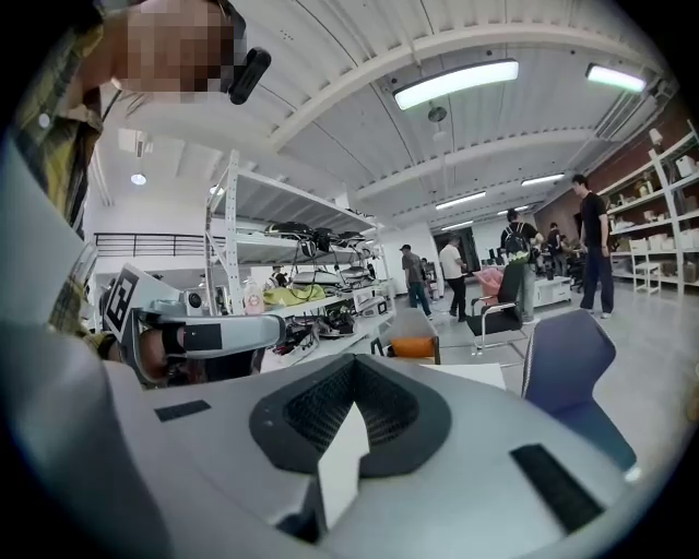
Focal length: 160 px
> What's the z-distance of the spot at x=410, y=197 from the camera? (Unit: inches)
Roughly 148.7 in from the viewpoint.
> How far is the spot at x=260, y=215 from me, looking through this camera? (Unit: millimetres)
It's roughly 1367 mm from the lens.
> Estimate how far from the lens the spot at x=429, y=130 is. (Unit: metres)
Close to 1.722 m.
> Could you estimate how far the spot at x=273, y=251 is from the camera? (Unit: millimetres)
Its depth is about 1105 mm.
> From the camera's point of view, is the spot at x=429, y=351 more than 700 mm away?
yes
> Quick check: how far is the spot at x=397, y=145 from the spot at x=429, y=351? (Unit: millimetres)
Looks like 2634 mm.
